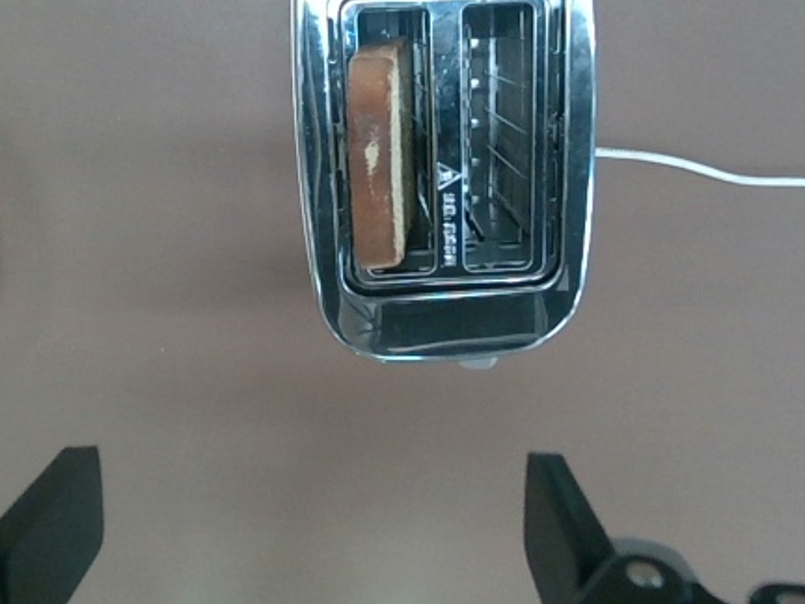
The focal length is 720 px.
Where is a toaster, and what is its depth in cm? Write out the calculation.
Pixel: (440, 120)
Edges: (296, 127), (596, 121)
Size in the image = √((596 − 296)² + (127 − 121)²) = 300 px
Actual size ≈ 15.5 cm
Distance = focal length × actual size ÷ size in the image = 720 × 15.5 ÷ 300 = 37.2 cm
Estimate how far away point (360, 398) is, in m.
0.607
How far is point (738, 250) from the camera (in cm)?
58.2
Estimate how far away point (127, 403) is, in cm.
60.4
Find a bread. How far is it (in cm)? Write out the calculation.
Pixel: (388, 157)
Edges: (375, 44), (383, 269)
Size in the image = √((383 − 375)² + (269 − 44)²) = 225 px
Actual size ≈ 10.7 cm
Distance = focal length × actual size ÷ size in the image = 720 × 10.7 ÷ 225 = 34.2 cm
